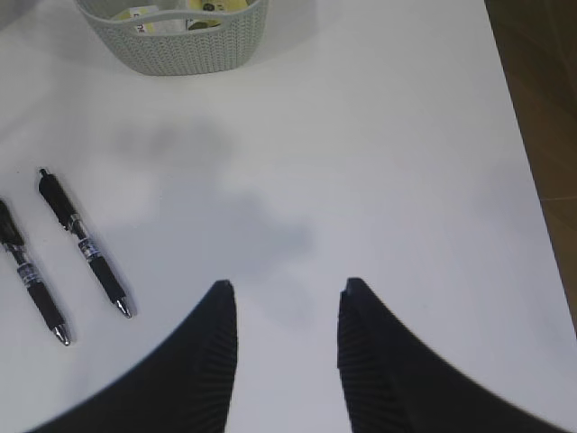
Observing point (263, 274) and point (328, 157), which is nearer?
point (263, 274)

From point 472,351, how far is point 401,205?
12.9 centimetres

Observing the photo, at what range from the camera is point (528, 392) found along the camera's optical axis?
347 mm

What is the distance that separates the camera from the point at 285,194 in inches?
15.17

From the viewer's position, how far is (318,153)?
398 millimetres

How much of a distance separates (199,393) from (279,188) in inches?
12.49

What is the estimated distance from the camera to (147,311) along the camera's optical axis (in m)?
0.35

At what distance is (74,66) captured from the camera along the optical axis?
413 mm

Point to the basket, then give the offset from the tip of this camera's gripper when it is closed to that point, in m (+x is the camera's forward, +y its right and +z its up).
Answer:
(172, 54), offset (0.246, -0.096, 0.145)

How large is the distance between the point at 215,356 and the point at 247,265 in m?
0.28

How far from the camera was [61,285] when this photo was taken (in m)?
0.35

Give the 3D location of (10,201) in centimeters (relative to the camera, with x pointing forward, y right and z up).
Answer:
(37.2, -23.4, -0.2)

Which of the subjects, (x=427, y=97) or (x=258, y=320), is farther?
(x=427, y=97)

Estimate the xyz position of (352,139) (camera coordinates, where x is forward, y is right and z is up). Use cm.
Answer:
(40.4, 5.7, 5.5)

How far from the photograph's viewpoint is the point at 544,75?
1266mm

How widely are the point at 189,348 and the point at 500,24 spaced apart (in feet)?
4.89

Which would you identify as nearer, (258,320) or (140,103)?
(258,320)

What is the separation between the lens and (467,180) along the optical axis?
39.7 cm
